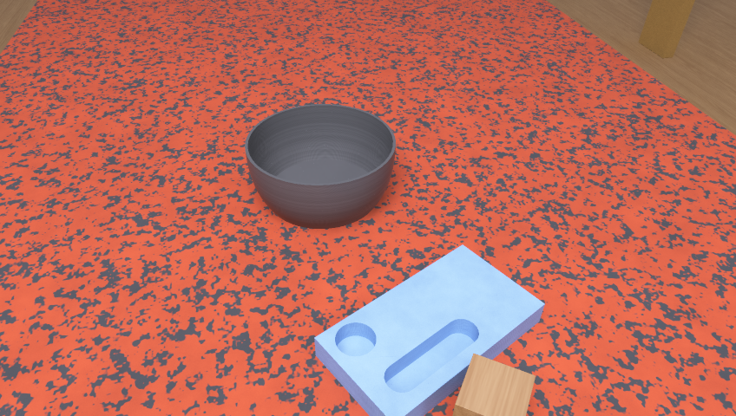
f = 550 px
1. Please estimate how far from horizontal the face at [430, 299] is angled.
About 0°
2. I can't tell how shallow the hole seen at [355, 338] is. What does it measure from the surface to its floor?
About 20 mm
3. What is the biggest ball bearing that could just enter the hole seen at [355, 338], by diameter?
About 38 mm
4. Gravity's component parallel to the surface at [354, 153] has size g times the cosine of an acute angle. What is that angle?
About 23°
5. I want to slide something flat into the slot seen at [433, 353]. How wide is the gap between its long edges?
About 29 mm
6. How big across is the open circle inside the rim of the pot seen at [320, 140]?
About 173 mm
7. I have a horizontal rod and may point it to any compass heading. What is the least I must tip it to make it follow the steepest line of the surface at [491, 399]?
About 0°
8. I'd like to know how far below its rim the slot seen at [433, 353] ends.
About 22 mm
